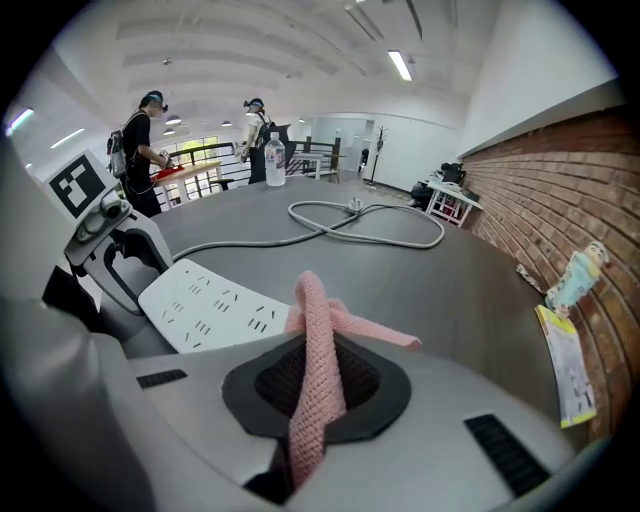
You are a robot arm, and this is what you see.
**Estimate depth: the point at column 340, row 372. I need it in cm. Format: JSON**
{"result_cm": 7.0}

**Camera-to-point at column 329, row 288 range in cm? Format: JSON**
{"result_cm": 18.9}

**Check: the point at column 333, row 203 nearer than 74 cm to camera? Format: JSON**
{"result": true}

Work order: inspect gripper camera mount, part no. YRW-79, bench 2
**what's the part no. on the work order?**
YRW-79

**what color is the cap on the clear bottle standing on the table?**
White

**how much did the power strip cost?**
Can't tell the price of the power strip from the photo.

**How far is the pink cloth at column 318, row 331 from me, looking through this camera in cm? Format: JSON**
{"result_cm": 8.5}

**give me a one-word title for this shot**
Workspace

